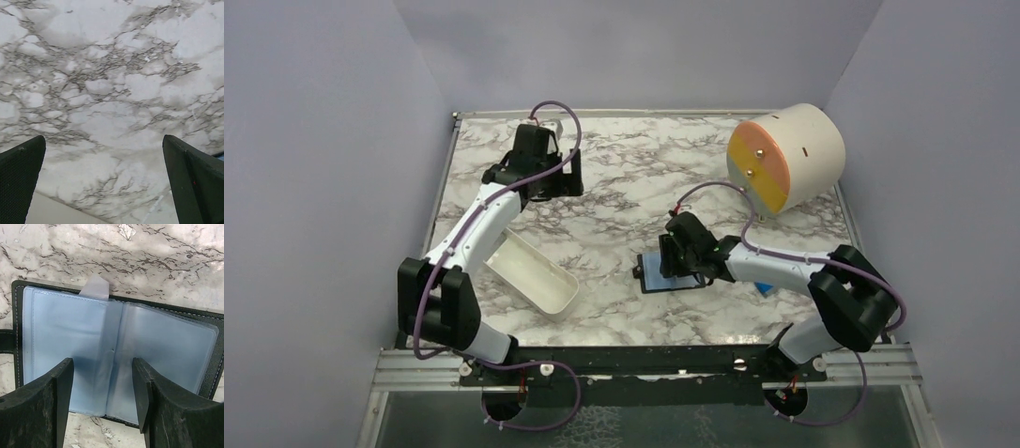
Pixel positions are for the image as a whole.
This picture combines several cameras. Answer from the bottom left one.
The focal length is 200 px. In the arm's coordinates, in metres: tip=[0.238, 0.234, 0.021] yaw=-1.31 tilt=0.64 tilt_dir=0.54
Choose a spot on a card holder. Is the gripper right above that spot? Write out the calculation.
Card holder: pixel (118, 345)
Where the gripper would land: (103, 361)
Offset right in the image ≈ 0.012 m
Offset up in the image ≈ 0.012 m
Image right, in the arm's axes = (cos(yaw), sin(yaw)) = (cos(-1.31), sin(-1.31)) = (0.258, -0.966)
Image up, in the arm's axes = (-sin(yaw), cos(yaw)) = (0.966, 0.258)
Move = offset right × image right + offset up × image up = 0.012 × (0.258, -0.966) + 0.012 × (0.966, 0.258) = (0.015, -0.008) m
Target = tip + move = (0.238, 0.234) + (0.015, -0.008) = (0.253, 0.226) m
Length of the move = √(0.015² + (-0.008)²) = 0.017 m
Lined up (within 0.02 m)? 0.017 < 0.02, so yes
